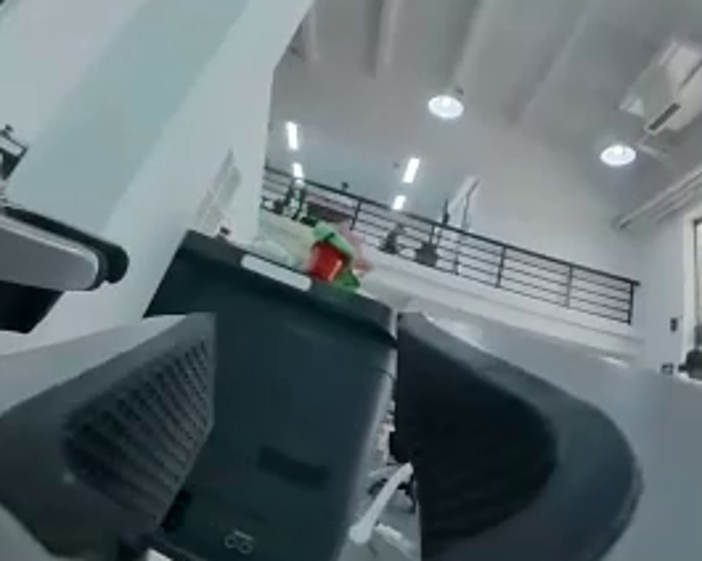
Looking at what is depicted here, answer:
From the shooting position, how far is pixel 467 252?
7189 millimetres

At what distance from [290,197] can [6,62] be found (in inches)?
265.37

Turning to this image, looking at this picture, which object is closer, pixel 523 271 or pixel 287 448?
pixel 287 448

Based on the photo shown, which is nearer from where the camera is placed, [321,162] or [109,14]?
[109,14]

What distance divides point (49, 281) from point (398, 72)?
776.5cm

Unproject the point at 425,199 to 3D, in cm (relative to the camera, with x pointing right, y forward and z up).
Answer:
(153.7, 818.7, 158.6)

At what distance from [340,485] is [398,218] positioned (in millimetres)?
7126

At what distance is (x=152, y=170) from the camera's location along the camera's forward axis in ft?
1.719

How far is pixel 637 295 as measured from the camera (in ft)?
21.648

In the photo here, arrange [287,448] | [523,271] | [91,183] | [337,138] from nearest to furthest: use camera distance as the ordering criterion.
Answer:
[91,183], [287,448], [523,271], [337,138]

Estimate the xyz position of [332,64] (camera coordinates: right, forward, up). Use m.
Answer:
(-0.295, 7.162, 4.220)

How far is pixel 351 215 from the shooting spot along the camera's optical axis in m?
7.523

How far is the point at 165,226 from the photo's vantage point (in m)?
0.651

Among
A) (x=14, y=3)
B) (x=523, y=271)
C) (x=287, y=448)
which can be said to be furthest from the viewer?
(x=523, y=271)

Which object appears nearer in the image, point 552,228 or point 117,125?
point 117,125

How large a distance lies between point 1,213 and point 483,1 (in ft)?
20.648

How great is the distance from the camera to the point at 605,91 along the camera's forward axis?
5.568 metres

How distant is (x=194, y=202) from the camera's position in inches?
28.65

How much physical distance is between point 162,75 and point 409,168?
7.986 meters

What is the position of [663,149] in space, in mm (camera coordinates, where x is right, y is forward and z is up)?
(4897, 5336, 1586)

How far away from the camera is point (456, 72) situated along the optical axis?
20.485 ft

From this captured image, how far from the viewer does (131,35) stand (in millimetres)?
536

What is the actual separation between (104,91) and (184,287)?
0.396m
